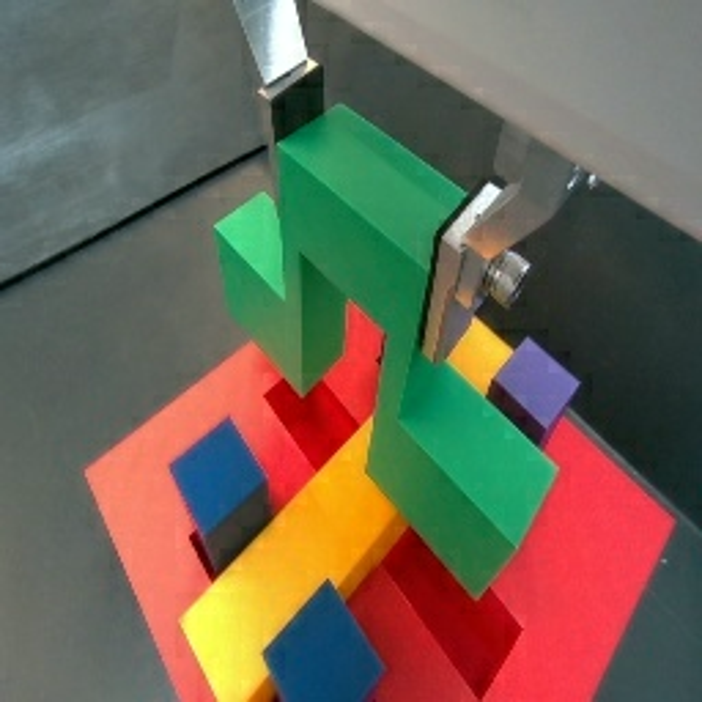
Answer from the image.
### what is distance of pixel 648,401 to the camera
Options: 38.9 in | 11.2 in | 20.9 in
11.2 in

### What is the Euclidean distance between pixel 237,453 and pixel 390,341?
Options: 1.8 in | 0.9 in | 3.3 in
3.3 in

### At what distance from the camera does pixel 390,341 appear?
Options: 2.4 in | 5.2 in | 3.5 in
5.2 in

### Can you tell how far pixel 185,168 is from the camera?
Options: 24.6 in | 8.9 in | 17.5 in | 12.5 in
17.5 in

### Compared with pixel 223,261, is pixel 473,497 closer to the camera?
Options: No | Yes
Yes

